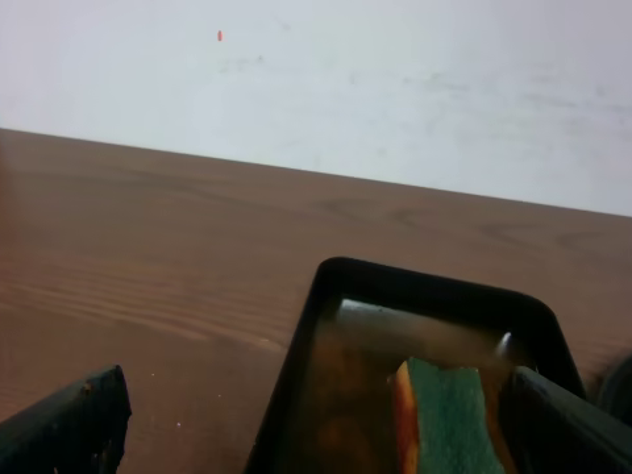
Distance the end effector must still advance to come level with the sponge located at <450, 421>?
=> 10.2 centimetres.
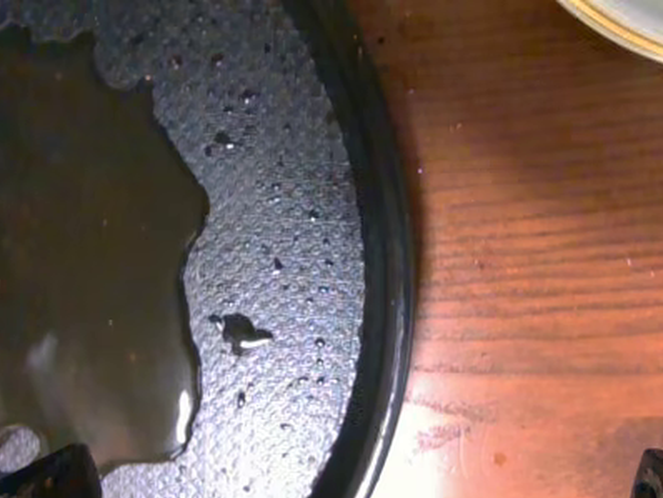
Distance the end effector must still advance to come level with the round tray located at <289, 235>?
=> 10.2 centimetres.
